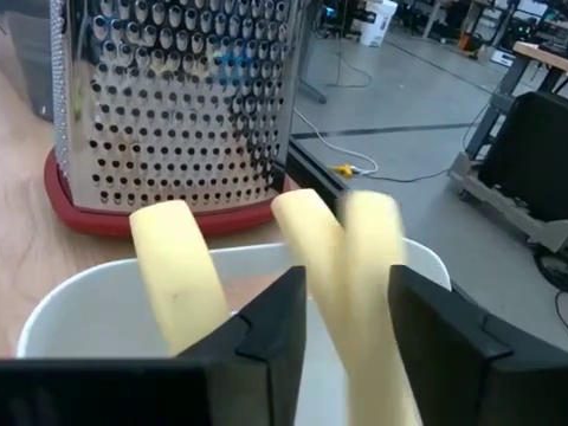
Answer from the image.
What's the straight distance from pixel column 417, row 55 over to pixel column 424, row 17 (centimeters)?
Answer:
46.4 cm.
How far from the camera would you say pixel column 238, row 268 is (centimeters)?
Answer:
13.9 cm.
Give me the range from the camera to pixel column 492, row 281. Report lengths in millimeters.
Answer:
1645 mm.
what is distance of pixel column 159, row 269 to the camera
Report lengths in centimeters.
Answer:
11.3 cm.
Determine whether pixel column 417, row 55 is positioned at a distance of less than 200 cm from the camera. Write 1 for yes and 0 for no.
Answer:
0
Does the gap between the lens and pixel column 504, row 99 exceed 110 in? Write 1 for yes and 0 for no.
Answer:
0
